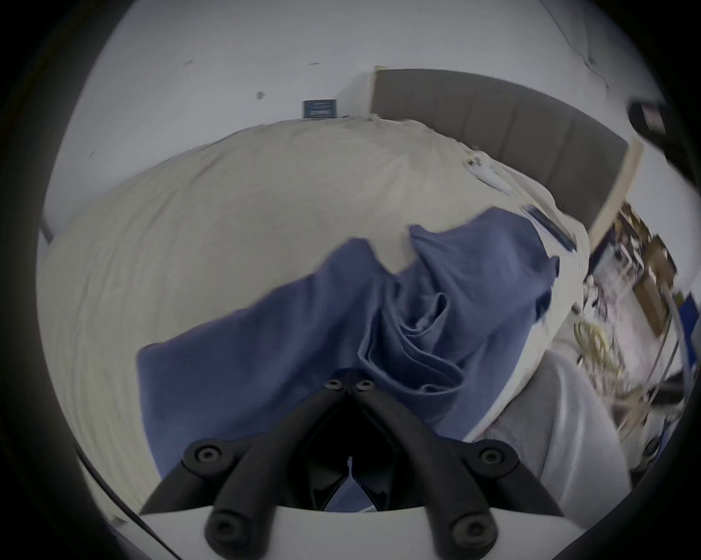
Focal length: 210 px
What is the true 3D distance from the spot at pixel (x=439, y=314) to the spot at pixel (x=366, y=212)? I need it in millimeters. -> Around 152 mm, point to point.
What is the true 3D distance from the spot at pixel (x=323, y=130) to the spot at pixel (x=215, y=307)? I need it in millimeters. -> Around 629 mm, point to point.
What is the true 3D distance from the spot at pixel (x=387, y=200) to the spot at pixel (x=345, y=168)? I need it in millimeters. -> Around 119 mm, point to point.
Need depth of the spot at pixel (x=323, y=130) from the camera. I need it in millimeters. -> I'd estimate 537 mm.
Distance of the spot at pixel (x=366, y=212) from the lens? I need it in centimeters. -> It's about 24.3 cm away.
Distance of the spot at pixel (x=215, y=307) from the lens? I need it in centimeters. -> Around 15.2 cm.
